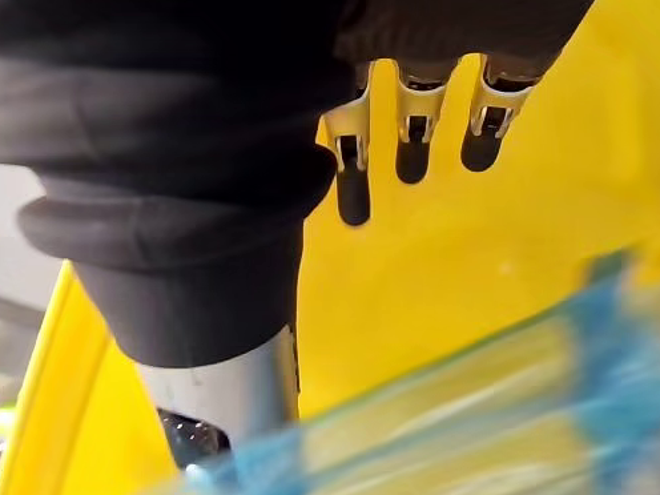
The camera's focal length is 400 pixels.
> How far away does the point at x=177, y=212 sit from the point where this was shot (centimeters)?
5cm
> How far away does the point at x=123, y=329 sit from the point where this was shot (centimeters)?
6cm
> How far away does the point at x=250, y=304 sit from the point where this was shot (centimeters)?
6cm
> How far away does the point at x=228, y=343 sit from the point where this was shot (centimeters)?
6cm
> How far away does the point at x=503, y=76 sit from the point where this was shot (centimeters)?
11cm
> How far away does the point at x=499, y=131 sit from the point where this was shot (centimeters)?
14cm
